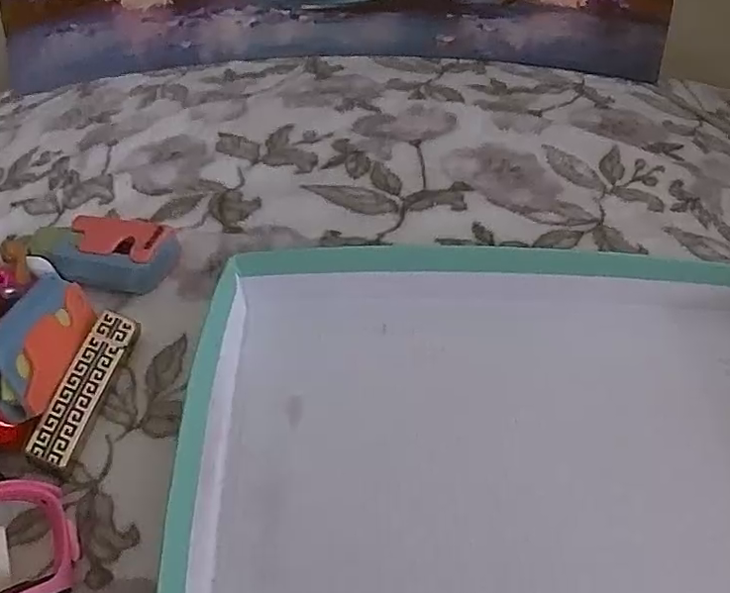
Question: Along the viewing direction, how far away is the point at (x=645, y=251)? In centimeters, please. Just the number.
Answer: 32

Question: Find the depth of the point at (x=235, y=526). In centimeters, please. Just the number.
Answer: 21

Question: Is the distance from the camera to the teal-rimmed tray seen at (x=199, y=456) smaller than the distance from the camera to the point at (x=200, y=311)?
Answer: Yep.

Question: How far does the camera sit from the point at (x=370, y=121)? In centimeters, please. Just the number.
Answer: 41

